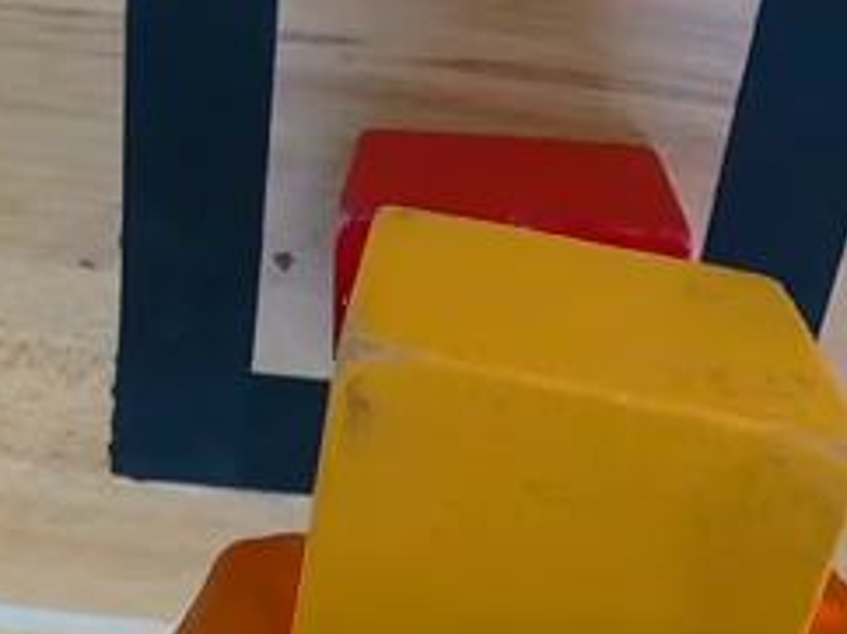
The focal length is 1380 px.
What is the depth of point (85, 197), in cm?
19.1
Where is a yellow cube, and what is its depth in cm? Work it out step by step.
Location: (586, 464)
Opposite edges: (320, 479), (827, 568)
Size in pixels = sqrt((827 - 320)^2 + (568 - 479)^2) = 515 px
Real size: about 4.2 cm
Depth = focal length * real size / size in pixels = 1380 * 4.2 / 515 = 11.3 cm
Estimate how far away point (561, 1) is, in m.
0.178
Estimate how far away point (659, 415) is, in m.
0.107
